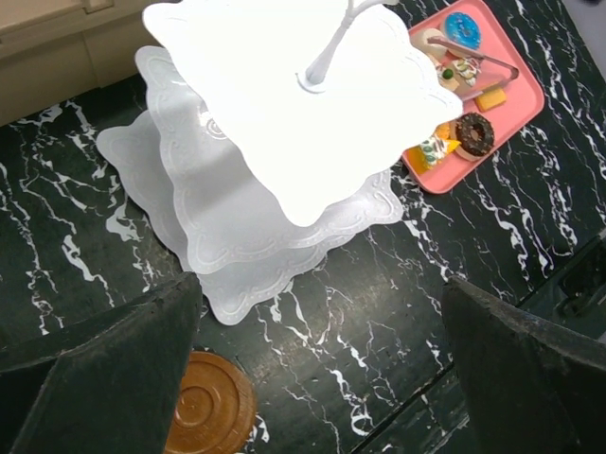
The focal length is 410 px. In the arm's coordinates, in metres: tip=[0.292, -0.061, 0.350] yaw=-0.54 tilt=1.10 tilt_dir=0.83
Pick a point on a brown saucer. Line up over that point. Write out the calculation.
Brown saucer: at (214, 411)
Going straight down, the gripper lands at: (215, 297)
Offset right in the image ≈ 0.003 m
Offset up in the image ≈ -0.114 m
Image right, in the arm's axes = (cos(yaw), sin(yaw)) = (cos(-0.54), sin(-0.54)) = (0.858, -0.514)
Image up, in the arm's axes = (-sin(yaw), cos(yaw)) = (0.514, 0.858)
Move = offset right × image right + offset up × image up = 0.003 × (0.858, -0.514) + (-0.114) × (0.514, 0.858) = (-0.056, -0.099) m
Goal = tip + move = (0.292, -0.061) + (-0.056, -0.099) = (0.236, -0.160) m
Distance to move = √((-0.056)² + (-0.099)²) = 0.114 m
Already lined up (within 0.02 m)? 0.114 ≥ 0.02, so no
